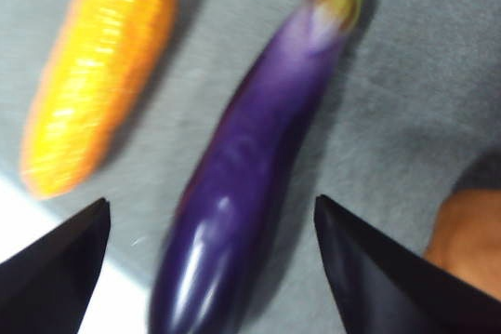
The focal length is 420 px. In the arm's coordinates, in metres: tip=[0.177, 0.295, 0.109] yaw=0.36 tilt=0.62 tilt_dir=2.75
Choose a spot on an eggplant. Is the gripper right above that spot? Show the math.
Eggplant: pixel (251, 167)
Going straight down, the gripper lands at: (274, 186)
Gap right in the picture: about -0.008 m
Gap up in the picture: about 0.008 m
Picture right, in the arm's axes = (cos(yaw), sin(yaw)) = (cos(0.36), sin(0.36)) = (0.936, 0.352)
Picture up, in the arm's axes = (-sin(yaw), cos(yaw)) = (-0.352, 0.936)
Move = gap right * picture right + gap up * picture up = -0.008 * (0.936, 0.352) + 0.008 * (-0.352, 0.936) = (-0.010, 0.005) m
Target = tip + move = (0.177, 0.295) + (-0.010, 0.005) = (0.167, 0.300) m
Length of the move = sqrt((-0.010)^2 + 0.005^2) = 0.011 m
Lined up (within 0.02 m)? 0.011 < 0.02, so yes
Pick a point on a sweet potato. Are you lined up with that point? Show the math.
Sweet potato: pixel (469, 241)
Going straight down, the gripper lands at: (274, 186)
Gap right in the picture: about 0.067 m
Gap up in the picture: about -0.009 m
Picture right, in the arm's axes = (cos(yaw), sin(yaw)) = (cos(0.36), sin(0.36)) = (0.936, 0.352)
Picture up, in the arm's axes = (-sin(yaw), cos(yaw)) = (-0.352, 0.936)
Move = gap right * picture right + gap up * picture up = 0.067 * (0.936, 0.352) + (-0.009) * (-0.352, 0.936) = (0.066, 0.015) m
Target = tip + move = (0.177, 0.295) + (0.066, 0.015) = (0.243, 0.310) m
Length of the move = sqrt(0.066^2 + 0.015^2) = 0.068 m
Lined up (within 0.02 m)? 0.068 >= 0.02, so no
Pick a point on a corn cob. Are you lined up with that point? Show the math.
Corn cob: pixel (98, 73)
Going straight down, the gripper lands at: (274, 186)
Gap right in the picture: about -0.087 m
Gap up in the picture: about 0.049 m
Picture right, in the arm's axes = (cos(yaw), sin(yaw)) = (cos(0.36), sin(0.36)) = (0.936, 0.352)
Picture up, in the arm's axes = (-sin(yaw), cos(yaw)) = (-0.352, 0.936)
Move = gap right * picture right + gap up * picture up = -0.087 * (0.936, 0.352) + 0.049 * (-0.352, 0.936) = (-0.099, 0.015) m
Target = tip + move = (0.177, 0.295) + (-0.099, 0.015) = (0.078, 0.310) m
Length of the move = sqrt((-0.099)^2 + 0.015^2) = 0.100 m
Lined up (within 0.02 m)? 0.100 >= 0.02, so no
